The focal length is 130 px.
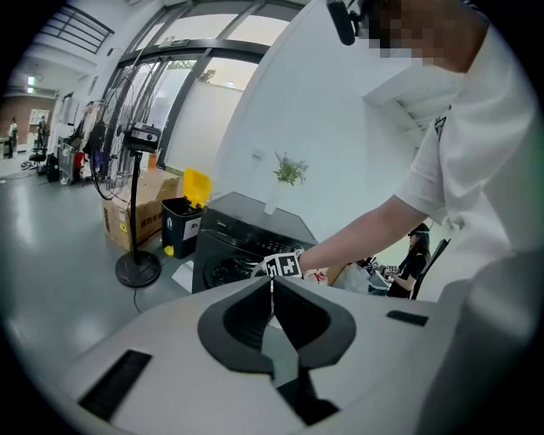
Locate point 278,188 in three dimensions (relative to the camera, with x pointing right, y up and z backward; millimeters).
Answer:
(38, 160, -724)

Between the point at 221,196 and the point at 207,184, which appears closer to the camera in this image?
the point at 221,196

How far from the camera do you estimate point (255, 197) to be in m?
1.256

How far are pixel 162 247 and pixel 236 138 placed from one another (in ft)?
4.475

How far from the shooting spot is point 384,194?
1290 millimetres

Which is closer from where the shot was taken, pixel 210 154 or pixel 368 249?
pixel 368 249

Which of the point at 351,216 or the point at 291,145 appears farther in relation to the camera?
the point at 351,216

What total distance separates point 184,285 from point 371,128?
2.426 m

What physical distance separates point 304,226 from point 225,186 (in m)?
0.863

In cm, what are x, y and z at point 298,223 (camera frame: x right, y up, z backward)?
(18.0, -5.2, -84.0)

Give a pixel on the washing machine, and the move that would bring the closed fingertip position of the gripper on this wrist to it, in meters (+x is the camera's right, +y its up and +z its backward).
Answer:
(246, 242), offset (-0.120, -0.066, -0.455)

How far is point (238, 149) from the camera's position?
1130mm

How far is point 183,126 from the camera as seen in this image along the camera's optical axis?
4.189ft

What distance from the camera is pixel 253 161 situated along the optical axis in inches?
45.81

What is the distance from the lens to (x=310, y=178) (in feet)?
3.992

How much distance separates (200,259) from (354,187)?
1535 millimetres

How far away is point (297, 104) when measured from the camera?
1.007 metres

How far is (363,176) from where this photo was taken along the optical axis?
1.218 meters
